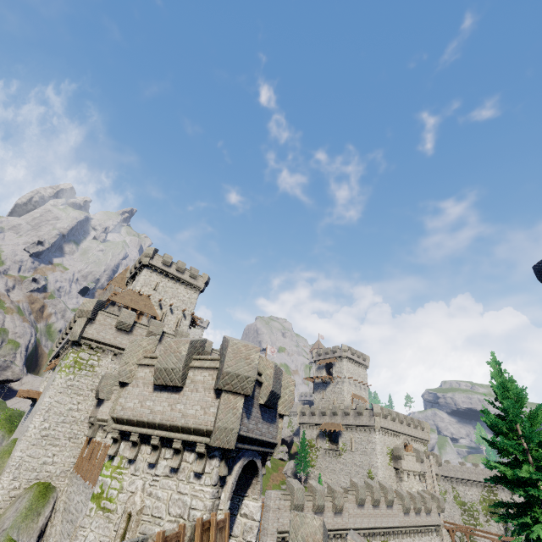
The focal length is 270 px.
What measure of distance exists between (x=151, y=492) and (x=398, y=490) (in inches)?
1567

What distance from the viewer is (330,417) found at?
57.5m

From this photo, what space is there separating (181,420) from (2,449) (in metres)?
23.3

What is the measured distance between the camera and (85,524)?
376 inches

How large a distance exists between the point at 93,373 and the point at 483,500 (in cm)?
8353

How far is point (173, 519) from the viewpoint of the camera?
8.79 meters

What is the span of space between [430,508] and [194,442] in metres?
46.4

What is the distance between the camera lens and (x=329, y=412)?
5828cm

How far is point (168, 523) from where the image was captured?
8.77 metres

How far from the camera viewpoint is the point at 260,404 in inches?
465

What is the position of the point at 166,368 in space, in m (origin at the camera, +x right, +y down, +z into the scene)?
(-4.22, 3.95, 10.94)

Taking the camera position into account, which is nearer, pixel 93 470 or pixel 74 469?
pixel 93 470

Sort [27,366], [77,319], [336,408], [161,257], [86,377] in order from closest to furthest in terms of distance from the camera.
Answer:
[86,377] → [77,319] → [161,257] → [336,408] → [27,366]

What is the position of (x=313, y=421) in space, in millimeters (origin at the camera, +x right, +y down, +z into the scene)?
(9508, 33420, 60250)

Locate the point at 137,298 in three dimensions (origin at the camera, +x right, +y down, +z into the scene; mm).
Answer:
(-19411, 4005, 39438)

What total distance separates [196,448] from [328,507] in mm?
26570

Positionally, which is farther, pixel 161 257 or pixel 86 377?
pixel 161 257

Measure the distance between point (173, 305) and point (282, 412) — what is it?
1344 inches

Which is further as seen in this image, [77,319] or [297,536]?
[77,319]

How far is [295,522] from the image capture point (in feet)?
36.8

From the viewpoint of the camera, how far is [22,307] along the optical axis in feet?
260

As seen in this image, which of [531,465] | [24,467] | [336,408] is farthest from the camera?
[336,408]

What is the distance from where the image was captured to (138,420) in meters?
10.6
